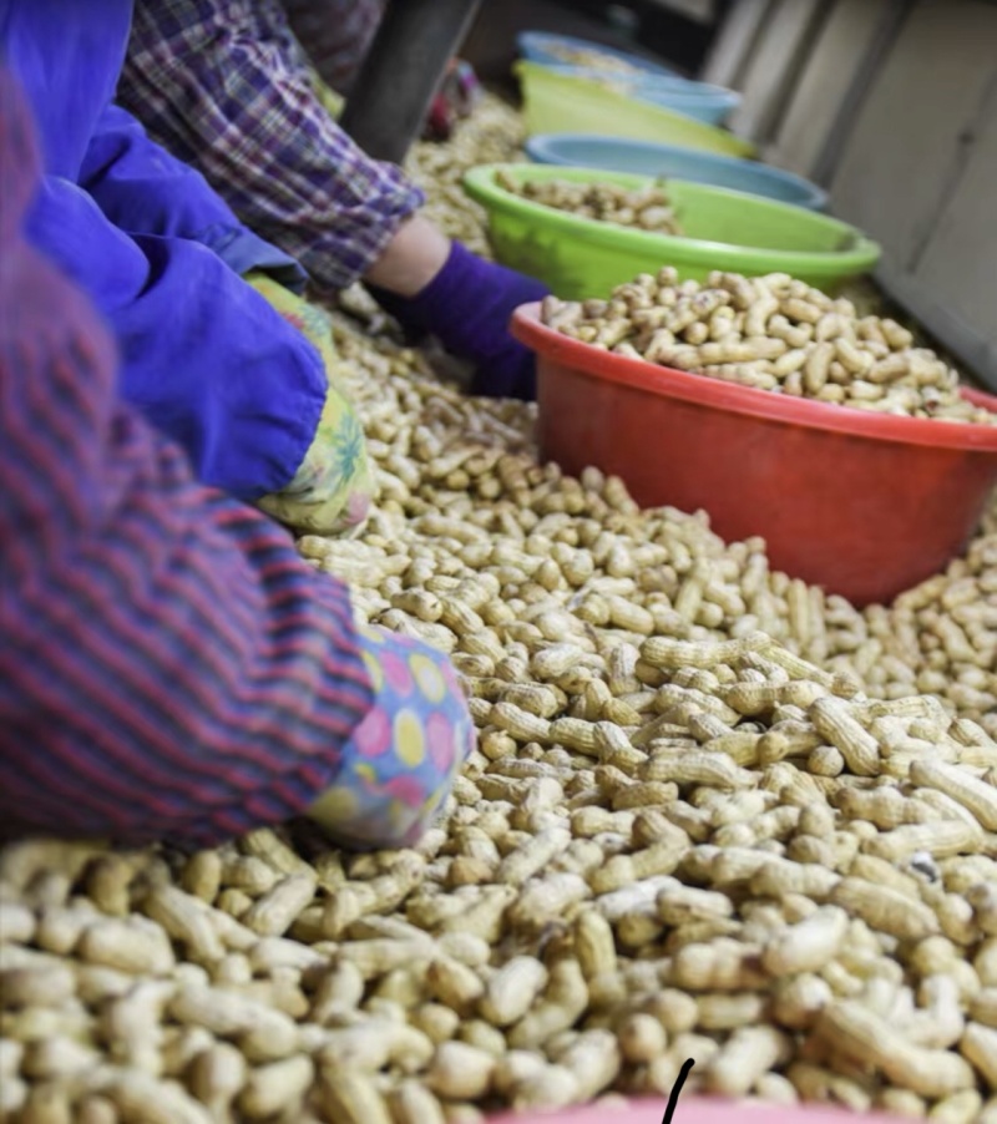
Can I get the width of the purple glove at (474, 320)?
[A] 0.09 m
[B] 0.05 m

A

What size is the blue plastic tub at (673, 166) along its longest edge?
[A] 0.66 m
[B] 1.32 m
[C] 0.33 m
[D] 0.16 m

C

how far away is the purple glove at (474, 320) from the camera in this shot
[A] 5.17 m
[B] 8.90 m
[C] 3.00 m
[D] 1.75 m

D

